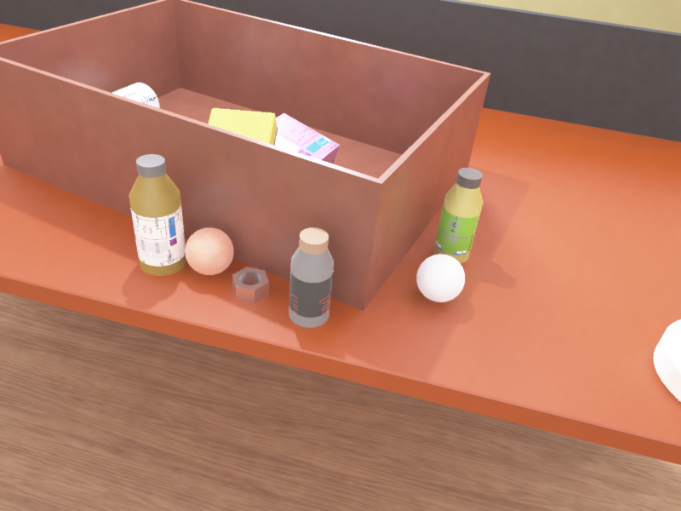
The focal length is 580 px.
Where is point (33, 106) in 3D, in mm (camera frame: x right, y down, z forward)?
(-405, -196, 766)

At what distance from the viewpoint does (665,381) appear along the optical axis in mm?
615

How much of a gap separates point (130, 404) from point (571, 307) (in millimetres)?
1243

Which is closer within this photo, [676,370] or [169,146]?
[676,370]

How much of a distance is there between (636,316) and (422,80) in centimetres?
46.7

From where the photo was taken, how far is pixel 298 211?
0.644 meters

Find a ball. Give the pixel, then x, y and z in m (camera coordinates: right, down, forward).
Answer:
[440,278], at (0.114, 0.026, 0.663)

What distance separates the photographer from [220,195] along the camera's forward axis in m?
0.688

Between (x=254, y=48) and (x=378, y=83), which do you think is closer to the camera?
(x=378, y=83)

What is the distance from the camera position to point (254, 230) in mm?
691

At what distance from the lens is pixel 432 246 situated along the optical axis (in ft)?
2.598

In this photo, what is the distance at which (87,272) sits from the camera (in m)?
0.689

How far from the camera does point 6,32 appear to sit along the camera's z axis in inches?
52.54

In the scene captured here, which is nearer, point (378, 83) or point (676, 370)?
point (676, 370)

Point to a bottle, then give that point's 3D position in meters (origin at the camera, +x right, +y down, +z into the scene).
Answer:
(460,215), at (0.148, -0.049, 0.720)

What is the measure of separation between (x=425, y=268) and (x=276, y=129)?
0.290 metres

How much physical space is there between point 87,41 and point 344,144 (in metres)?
0.442

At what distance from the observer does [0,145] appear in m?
0.848

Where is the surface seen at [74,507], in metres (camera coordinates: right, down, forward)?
(-0.606, 0.573, 1.324)
